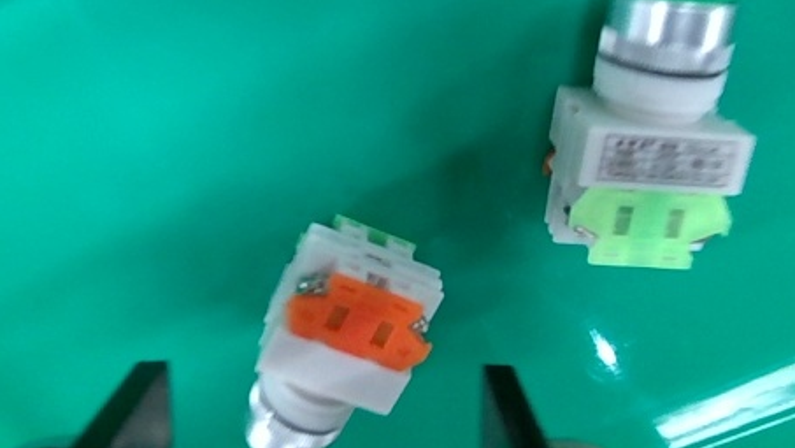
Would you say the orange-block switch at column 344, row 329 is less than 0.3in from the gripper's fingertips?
No
